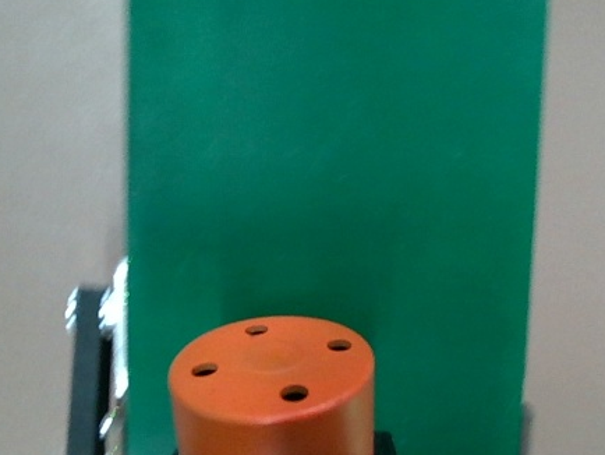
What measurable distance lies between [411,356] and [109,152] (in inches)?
6.45

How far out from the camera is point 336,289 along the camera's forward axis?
0.194m

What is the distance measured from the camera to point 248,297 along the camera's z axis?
0.627 feet

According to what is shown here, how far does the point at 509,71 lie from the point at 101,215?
0.610 ft

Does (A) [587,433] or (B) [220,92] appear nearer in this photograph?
(B) [220,92]

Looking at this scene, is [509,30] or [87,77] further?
[87,77]

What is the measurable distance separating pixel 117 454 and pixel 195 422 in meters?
0.108

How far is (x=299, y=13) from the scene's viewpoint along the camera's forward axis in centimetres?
18.9

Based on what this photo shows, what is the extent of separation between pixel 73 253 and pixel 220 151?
109 millimetres

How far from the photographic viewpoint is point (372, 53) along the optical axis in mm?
192

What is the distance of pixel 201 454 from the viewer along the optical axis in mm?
109

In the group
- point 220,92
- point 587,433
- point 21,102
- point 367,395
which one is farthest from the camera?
point 587,433

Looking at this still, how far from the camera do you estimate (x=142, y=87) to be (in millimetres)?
184

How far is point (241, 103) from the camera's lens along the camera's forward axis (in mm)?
188

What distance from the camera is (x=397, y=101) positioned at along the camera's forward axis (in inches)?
7.61

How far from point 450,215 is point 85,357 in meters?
0.152

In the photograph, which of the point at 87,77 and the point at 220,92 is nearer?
the point at 220,92

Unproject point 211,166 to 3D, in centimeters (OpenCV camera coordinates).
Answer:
(-3.1, -2.1, 18.8)

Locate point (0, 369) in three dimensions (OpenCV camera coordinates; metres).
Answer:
(-0.140, 0.066, 0.252)

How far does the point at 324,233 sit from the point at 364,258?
0.017 m

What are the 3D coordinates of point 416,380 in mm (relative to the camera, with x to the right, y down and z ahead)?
(43, 57, 198)

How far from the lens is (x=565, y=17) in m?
0.275

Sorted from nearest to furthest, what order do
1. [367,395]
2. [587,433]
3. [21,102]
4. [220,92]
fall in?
1. [367,395]
2. [220,92]
3. [21,102]
4. [587,433]
